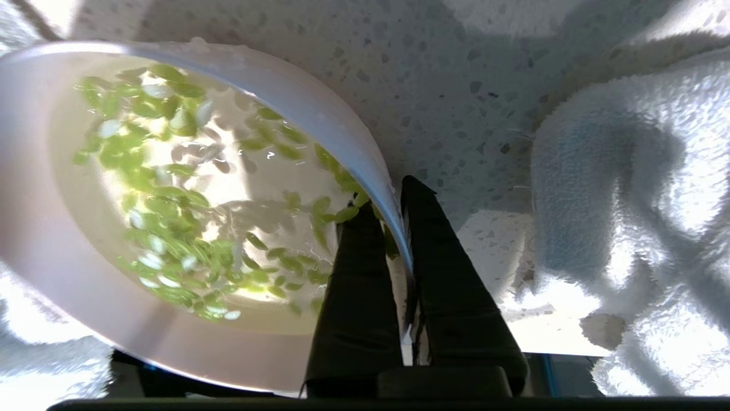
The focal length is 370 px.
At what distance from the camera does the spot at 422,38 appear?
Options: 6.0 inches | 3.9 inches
3.9 inches
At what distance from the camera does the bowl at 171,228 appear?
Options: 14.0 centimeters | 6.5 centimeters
14.0 centimeters
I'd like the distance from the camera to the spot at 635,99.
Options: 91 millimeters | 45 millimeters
91 millimeters
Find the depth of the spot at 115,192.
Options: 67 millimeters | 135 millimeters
135 millimeters
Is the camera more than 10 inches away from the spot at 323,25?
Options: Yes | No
No
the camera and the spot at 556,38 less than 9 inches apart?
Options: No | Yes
Yes
